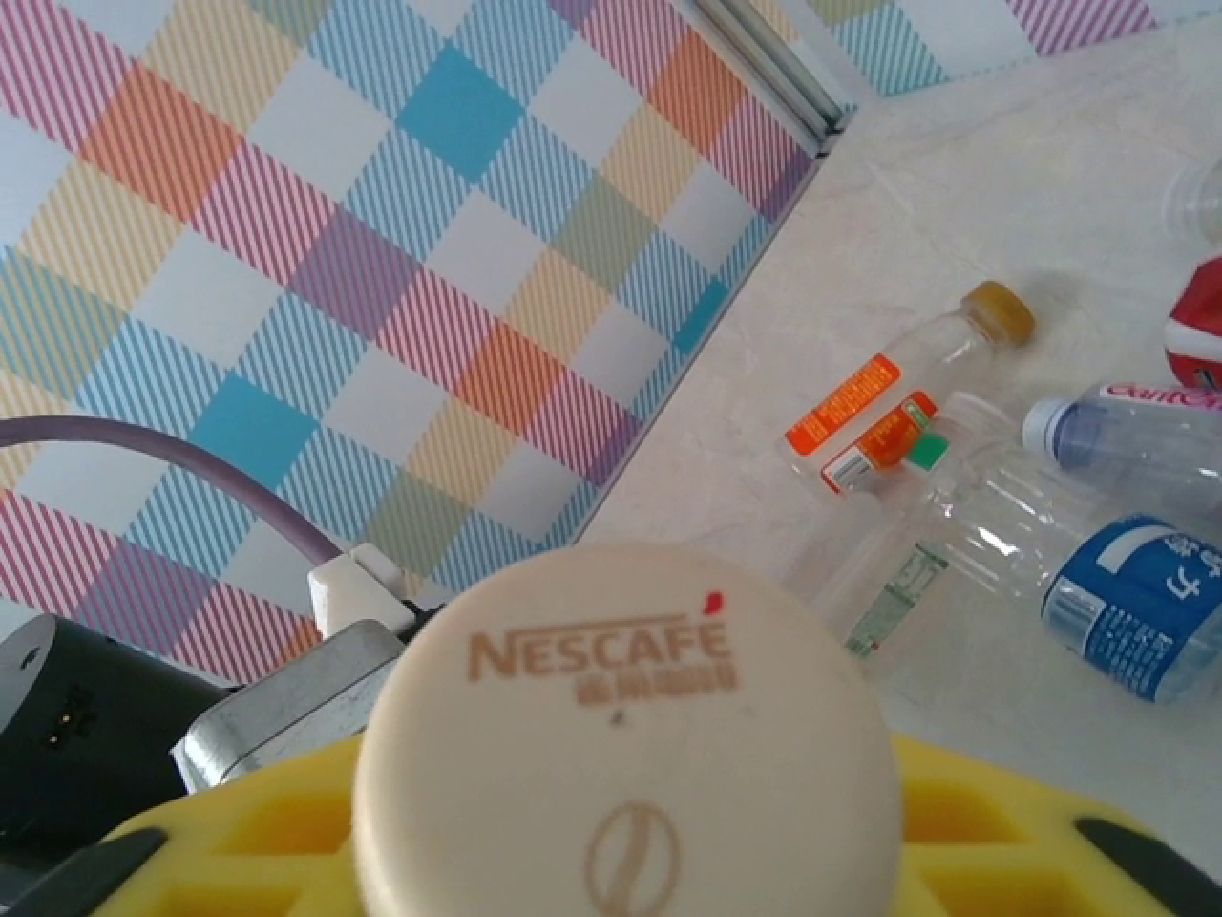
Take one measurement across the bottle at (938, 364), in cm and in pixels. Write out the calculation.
Actual span ≈ 15.4 cm
Opposite edges: (805, 478), (1017, 297)
Span in the image = √((1017 - 805)² + (478 - 297)²) = 279 px
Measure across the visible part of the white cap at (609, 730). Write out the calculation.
Actual span ≈ 3.9 cm
Opposite edges: (367, 730), (886, 730)
Span in the image = 886 - 367 = 519 px
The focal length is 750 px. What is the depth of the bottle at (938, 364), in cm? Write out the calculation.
Depth = focal length × actual span / span in the image = 750 × 15.4 / 279 = 41.4 cm
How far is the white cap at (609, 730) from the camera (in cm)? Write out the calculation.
Depth = focal length × actual span / span in the image = 750 × 3.9 / 519 = 5.6 cm
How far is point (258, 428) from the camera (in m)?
0.669
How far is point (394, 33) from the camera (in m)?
0.638
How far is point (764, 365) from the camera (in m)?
0.636
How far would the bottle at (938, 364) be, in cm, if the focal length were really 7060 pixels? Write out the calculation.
Depth = focal length × actual span / span in the image = 7060 × 15.4 / 279 = 389.7 cm
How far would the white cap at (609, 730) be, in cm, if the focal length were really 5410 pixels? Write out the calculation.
Depth = focal length × actual span / span in the image = 5410 × 3.9 / 519 = 40.7 cm
